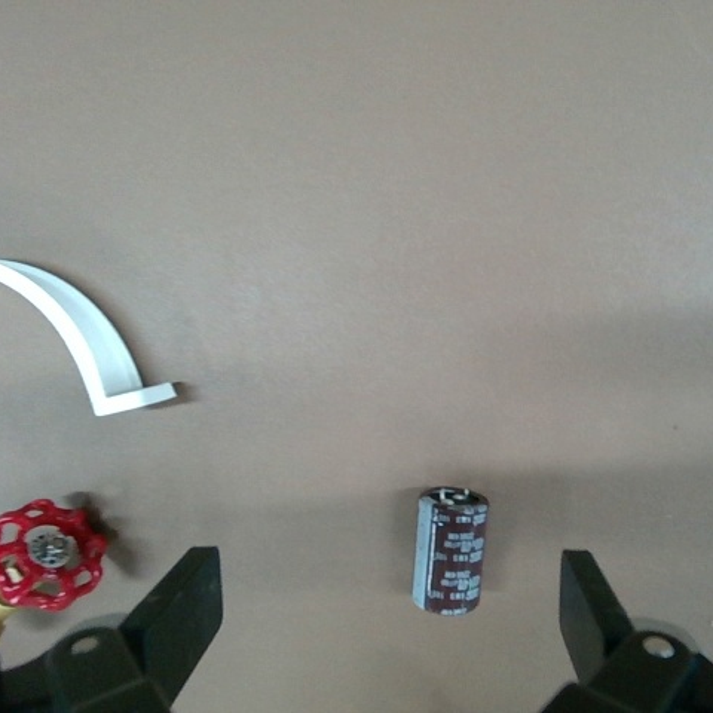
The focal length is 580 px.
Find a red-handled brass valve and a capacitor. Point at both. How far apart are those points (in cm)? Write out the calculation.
Red-handled brass valve: at (40, 557), depth ≈ 24.8 cm
Capacitor: at (453, 513), depth ≈ 23.3 cm
Difference in the image plane ≈ 18.0 cm
Depth difference = 24.8 - 23.3 = 1.5 cm
Distance = √(difference in the image plane² + depth difference²) = √(18.0² + 1.5²) = 18.1 cm
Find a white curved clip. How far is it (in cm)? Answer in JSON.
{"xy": [116, 389], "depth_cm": 25.9}
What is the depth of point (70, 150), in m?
0.271
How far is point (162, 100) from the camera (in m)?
0.264
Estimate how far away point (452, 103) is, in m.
0.251
